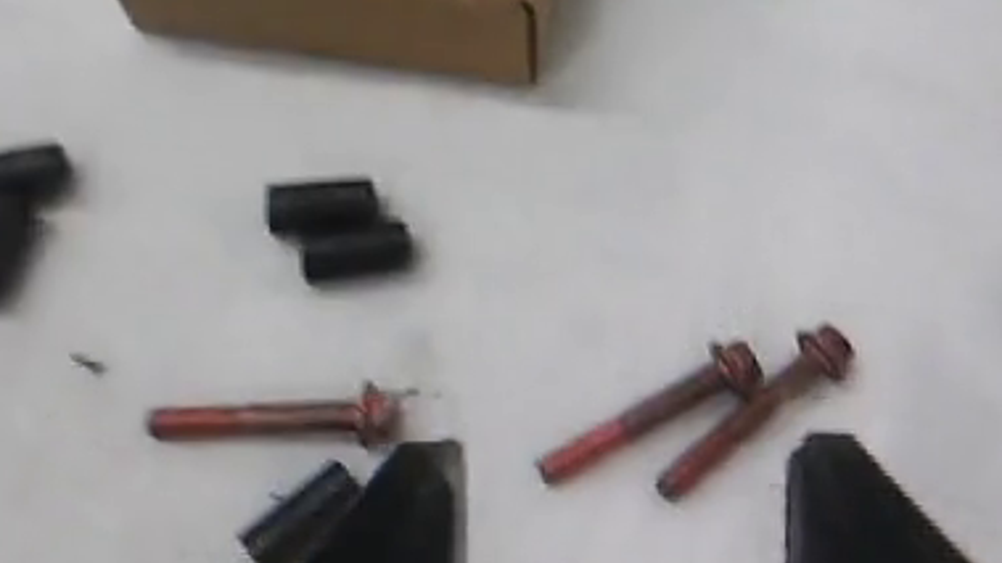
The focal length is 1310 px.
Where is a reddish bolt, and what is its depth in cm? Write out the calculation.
Location: (733, 371)
Endpoints: (540, 460), (755, 357)
Apparent size = sqrt((755 - 540)^2 + (460 - 357)^2) = 238 px
Real size ≈ 7.1 cm
Depth = focal length * real size / apparent size = 1310 * 7.1 / 238 = 39.1 cm
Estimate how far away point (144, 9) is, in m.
0.45
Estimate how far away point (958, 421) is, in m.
0.41
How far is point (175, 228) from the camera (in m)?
0.43
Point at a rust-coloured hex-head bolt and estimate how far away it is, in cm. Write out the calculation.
Location: (826, 352)
Endpoints: (675, 501), (841, 334)
Apparent size = sqrt((841 - 675)^2 + (501 - 334)^2) = 235 px
Real size ≈ 7.3 cm
Depth = focal length * real size / apparent size = 1310 * 7.3 / 235 = 40.7 cm
